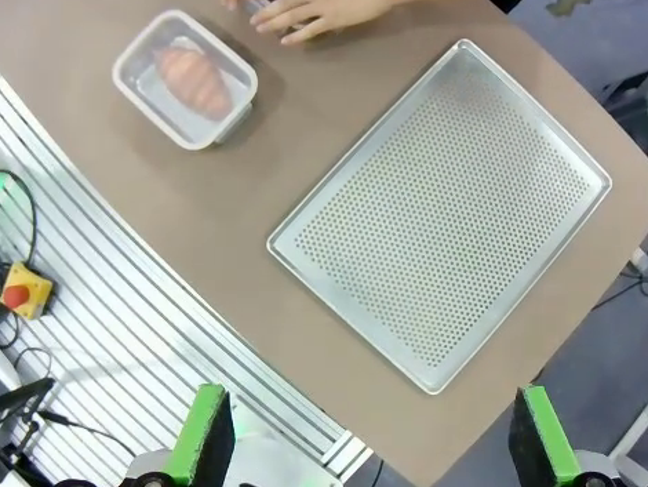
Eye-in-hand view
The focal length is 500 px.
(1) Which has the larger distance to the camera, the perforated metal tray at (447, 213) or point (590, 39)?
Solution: point (590, 39)
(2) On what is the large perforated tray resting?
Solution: On the brown table.
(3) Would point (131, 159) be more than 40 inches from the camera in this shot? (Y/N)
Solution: N
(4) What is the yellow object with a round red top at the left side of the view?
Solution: It appears to be an emergency stop button.
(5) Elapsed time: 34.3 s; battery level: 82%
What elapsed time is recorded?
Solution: The recorded elapsed time is 34.3 s.
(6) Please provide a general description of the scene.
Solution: A brown surface holds a large perforated metal tray and a small rectangular container with a croissant-shaped item inside. A person's hand is visible at the top edge, and a slatted metallic surface with cables lies to the left. Two green and black gripper fingers extend into the view from the bottom.
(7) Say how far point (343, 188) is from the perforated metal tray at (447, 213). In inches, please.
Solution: 5.6
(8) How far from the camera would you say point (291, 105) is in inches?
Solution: 26.2
